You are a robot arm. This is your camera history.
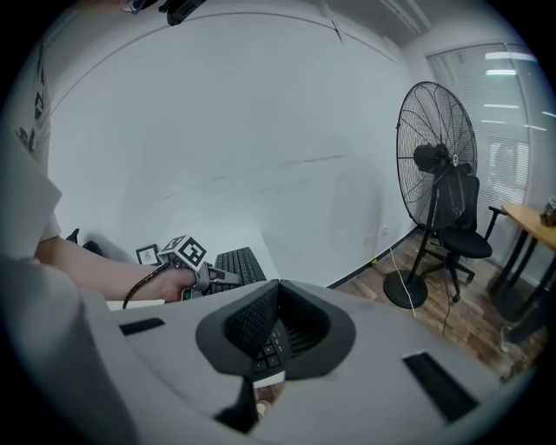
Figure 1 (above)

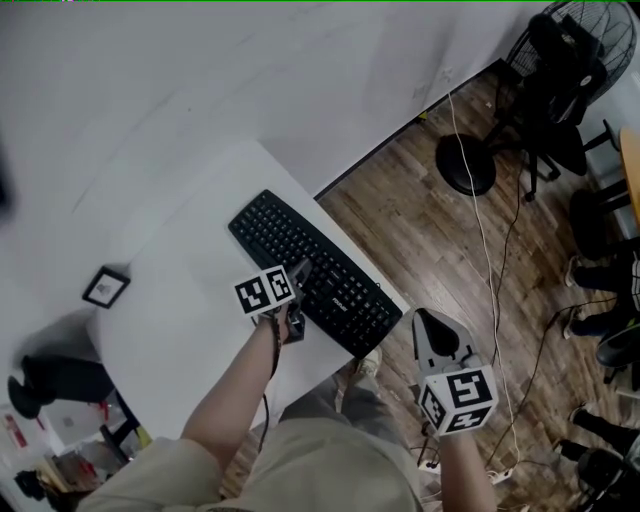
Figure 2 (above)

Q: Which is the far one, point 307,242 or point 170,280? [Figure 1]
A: point 307,242
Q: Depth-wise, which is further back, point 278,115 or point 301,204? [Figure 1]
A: point 301,204
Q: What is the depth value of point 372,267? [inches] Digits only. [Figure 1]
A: 47.0
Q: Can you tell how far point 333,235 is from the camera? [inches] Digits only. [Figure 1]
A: 34.5
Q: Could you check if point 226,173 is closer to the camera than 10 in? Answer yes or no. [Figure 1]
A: No
